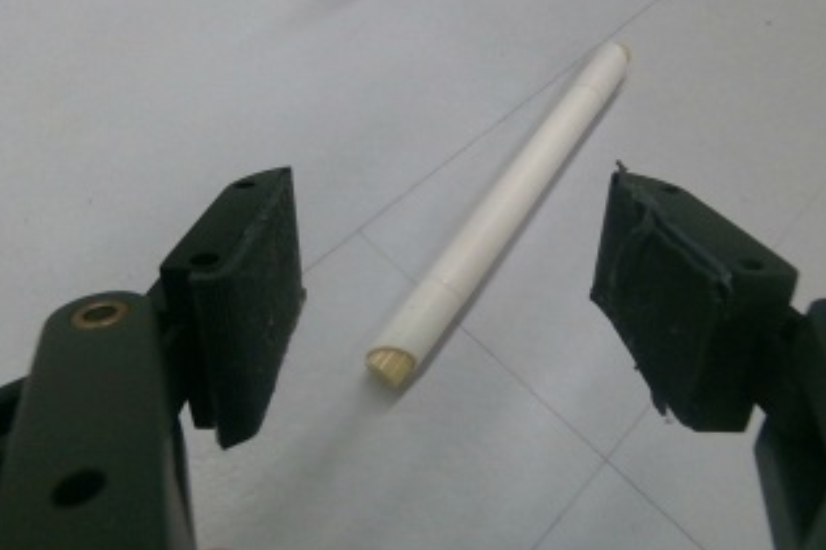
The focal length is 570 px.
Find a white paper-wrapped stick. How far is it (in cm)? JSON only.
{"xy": [420, 320], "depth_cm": 14.6}
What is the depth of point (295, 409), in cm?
14.4
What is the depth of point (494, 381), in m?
0.150
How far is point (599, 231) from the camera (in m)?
0.174
